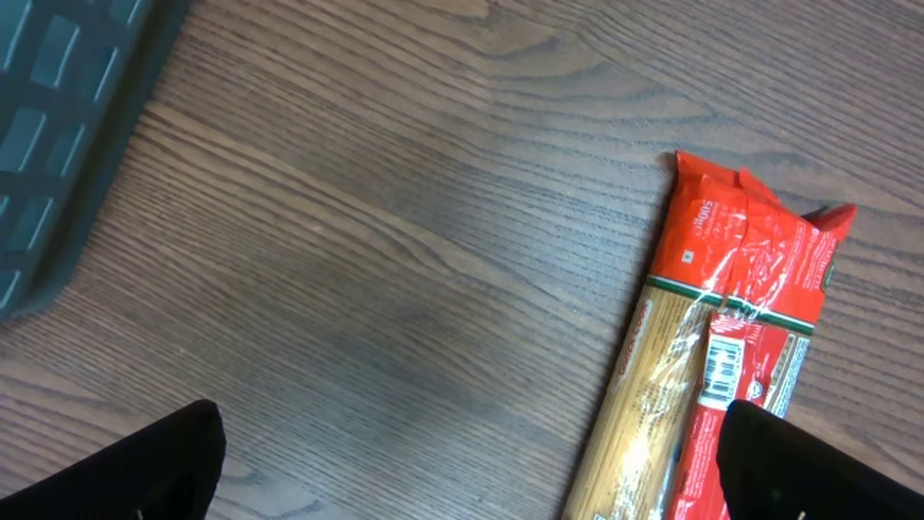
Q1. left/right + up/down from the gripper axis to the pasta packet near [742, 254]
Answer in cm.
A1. 12.9 right and 2.0 down

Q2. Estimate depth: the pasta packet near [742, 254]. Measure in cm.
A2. 21.6

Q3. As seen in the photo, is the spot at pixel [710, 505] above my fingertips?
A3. no

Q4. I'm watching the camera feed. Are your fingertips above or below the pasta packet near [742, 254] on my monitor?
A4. below

